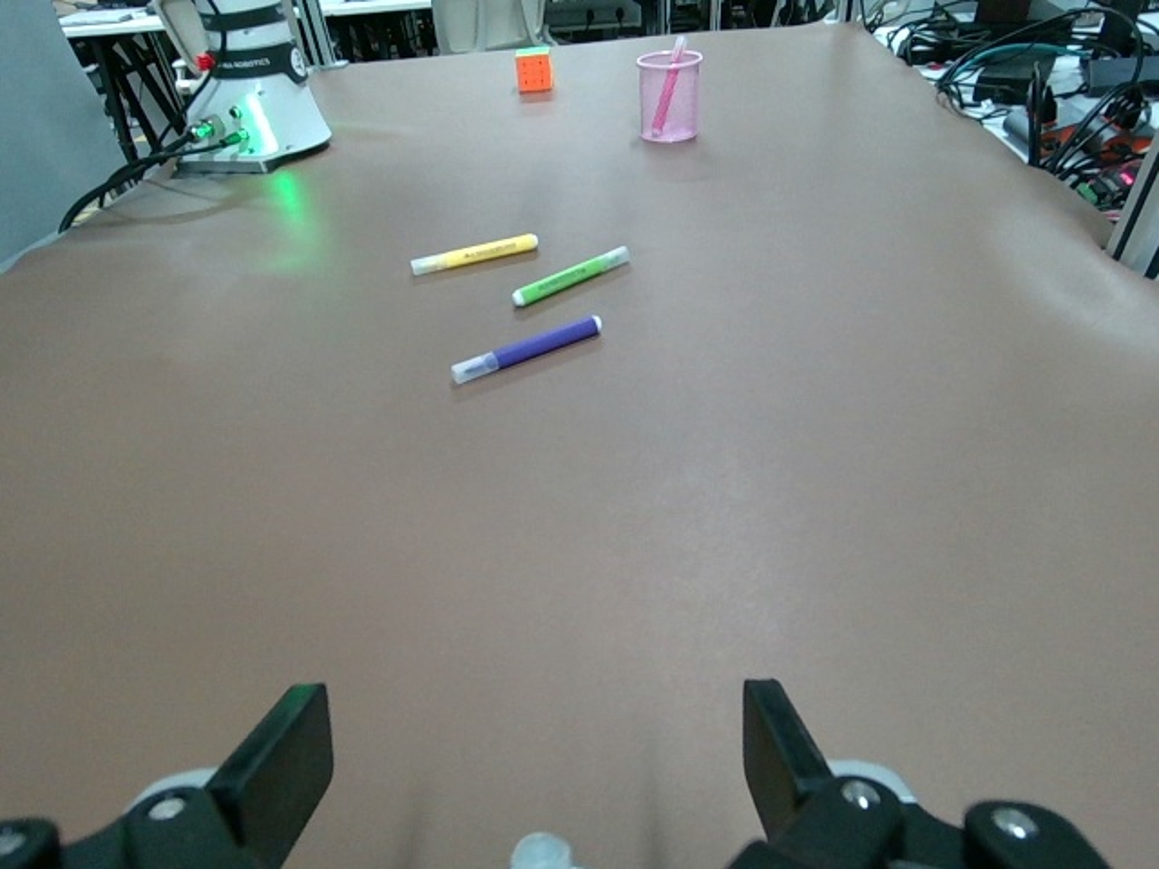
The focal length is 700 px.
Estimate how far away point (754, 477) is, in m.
0.445
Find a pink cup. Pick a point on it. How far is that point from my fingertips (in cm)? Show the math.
Where the fingertips would meet: at (537, 692), depth ≈ 16.4 cm
Pink cup: at (670, 85), depth ≈ 92.5 cm
Forward = object depth − fingertip depth = 92.5 − 16.4 = 76.1 cm
Right of the fingertips ≈ 12.6 cm
Down from the fingertips ≈ -52.6 cm
Total distance = √(forward² + right² + down²) = √(76.1² + 12.6² + (-52.6)²) = 93.4 cm
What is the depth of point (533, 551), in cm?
41.1
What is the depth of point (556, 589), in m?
0.388
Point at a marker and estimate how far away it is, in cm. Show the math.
Position in the image: (589, 326)
Opposite edges: (453, 375), (599, 323)
Apparent size = √((599 − 453)² + (375 − 323)²) = 155 px
Real size ≈ 13.0 cm
Distance = focal length × real size ÷ apparent size = 700 × 13.0 ÷ 155 = 58.7 cm
